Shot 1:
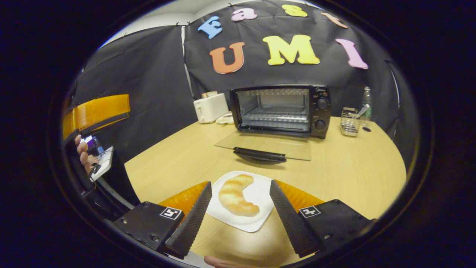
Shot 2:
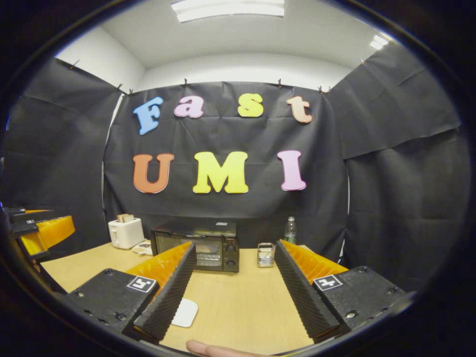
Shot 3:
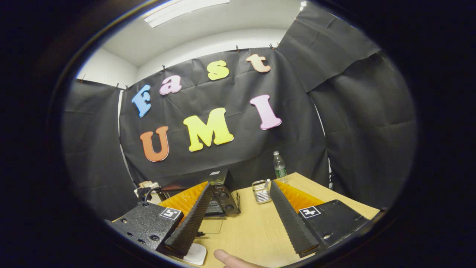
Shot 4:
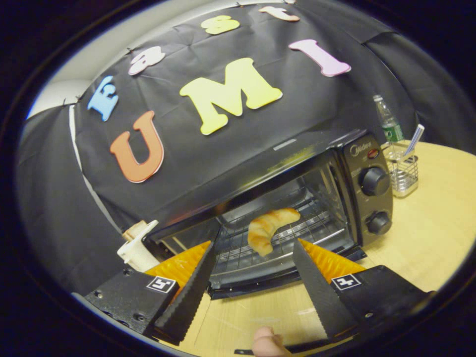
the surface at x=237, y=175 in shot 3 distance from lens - 841 mm
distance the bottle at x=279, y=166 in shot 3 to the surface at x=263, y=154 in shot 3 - 247 mm
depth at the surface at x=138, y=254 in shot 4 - 356 mm
